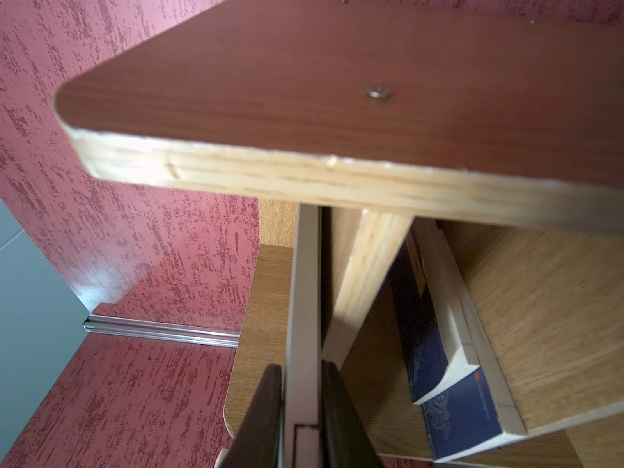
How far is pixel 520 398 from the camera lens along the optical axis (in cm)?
19.4

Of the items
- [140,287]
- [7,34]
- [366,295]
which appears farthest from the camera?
[140,287]

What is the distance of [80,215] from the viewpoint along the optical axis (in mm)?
500

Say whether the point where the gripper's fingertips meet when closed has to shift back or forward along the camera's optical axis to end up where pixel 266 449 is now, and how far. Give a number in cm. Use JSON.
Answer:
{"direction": "back", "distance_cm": 3.8}

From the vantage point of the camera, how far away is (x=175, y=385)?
704 millimetres

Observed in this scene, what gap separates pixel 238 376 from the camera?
0.306 metres

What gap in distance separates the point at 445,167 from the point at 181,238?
0.565 m

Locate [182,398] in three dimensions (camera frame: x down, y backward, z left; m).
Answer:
(0.407, -0.685, 0.346)

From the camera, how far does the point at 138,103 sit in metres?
0.059

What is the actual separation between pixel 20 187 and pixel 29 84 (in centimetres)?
21.8

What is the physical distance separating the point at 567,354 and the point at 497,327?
5.3 centimetres

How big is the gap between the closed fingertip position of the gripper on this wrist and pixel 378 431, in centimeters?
25.2

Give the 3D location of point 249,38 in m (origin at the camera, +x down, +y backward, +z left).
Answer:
(-0.076, -0.106, 0.026)

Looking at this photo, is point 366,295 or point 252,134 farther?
point 366,295

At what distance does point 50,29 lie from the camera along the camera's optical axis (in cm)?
31.2

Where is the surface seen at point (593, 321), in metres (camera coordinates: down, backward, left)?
(0.045, -0.155, -0.155)

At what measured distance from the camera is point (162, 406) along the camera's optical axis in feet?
2.184

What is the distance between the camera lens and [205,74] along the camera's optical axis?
0.243 ft

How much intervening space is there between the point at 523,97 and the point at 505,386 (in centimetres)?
20.2

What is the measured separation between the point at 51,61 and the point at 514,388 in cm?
61.3

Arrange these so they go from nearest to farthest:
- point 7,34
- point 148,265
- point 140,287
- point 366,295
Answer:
point 366,295, point 7,34, point 148,265, point 140,287

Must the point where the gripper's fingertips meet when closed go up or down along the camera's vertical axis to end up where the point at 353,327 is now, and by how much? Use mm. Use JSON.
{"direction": "up", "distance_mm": 20}

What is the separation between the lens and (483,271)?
24.2 centimetres

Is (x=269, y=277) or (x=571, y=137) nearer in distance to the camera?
(x=571, y=137)

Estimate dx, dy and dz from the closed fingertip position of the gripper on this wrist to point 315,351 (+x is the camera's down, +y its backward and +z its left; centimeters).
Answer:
(-1.6, 1.6, -0.6)

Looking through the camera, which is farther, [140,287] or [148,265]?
[140,287]

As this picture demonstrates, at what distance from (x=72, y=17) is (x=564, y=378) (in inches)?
22.69
